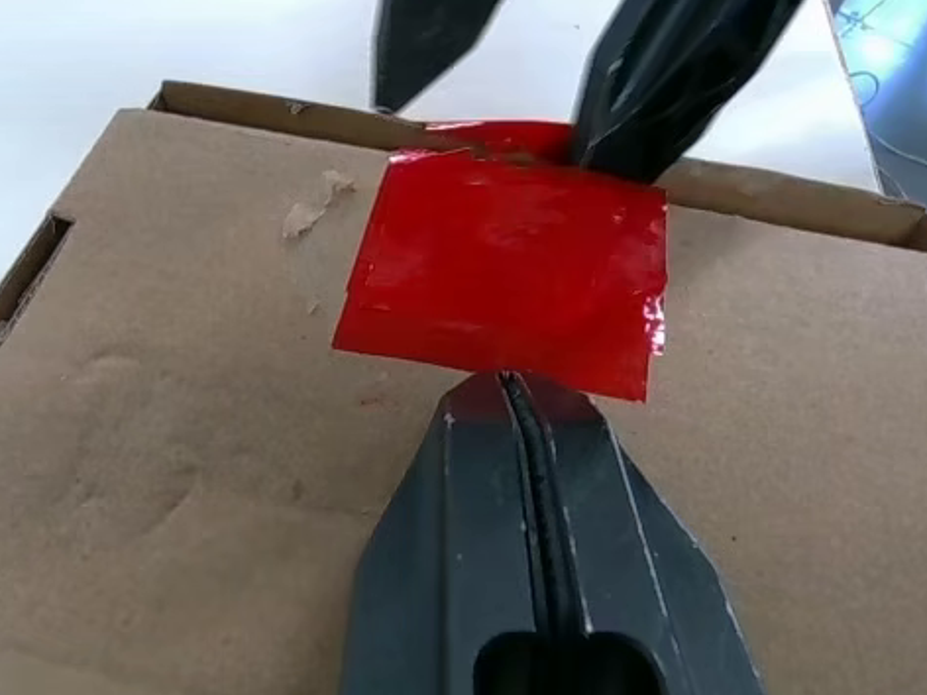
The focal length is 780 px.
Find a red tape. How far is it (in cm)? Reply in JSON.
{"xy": [521, 266], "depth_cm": 11.7}
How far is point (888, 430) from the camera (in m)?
0.107
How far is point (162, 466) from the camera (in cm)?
9.5
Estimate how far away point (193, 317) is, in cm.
10.8
